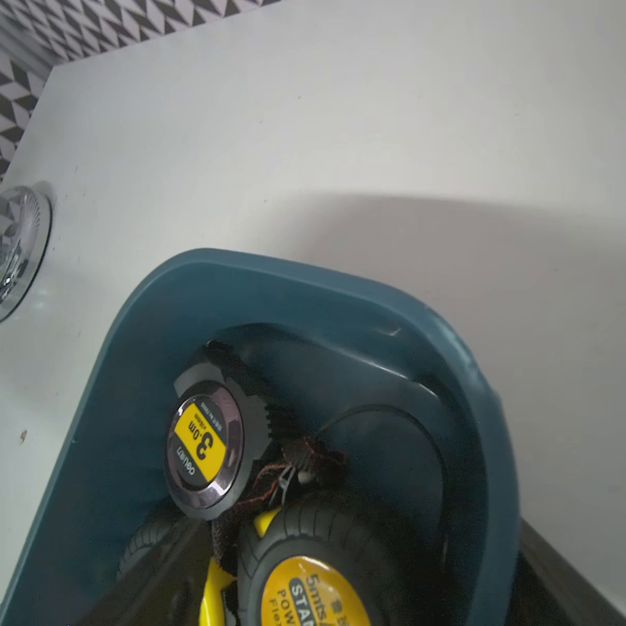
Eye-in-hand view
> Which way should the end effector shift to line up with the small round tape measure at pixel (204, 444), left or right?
left
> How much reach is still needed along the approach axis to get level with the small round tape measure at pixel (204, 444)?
roughly 4.1 cm
